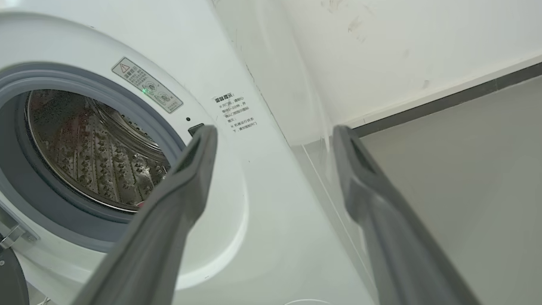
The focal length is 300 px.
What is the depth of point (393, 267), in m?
0.066
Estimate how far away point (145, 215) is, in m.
0.072
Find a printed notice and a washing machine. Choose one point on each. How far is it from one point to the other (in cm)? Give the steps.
Printed notice: at (126, 68), depth ≈ 33.4 cm
Washing machine: at (92, 36), depth ≈ 31.5 cm
Gap across the image ≈ 4.3 cm
Depth gap = 33.4 - 31.5 = 1.9 cm
Total distance = √(gap across the image² + depth gap²) = √(4.3² + 1.9²) = 4.7 cm
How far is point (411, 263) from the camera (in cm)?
6.4
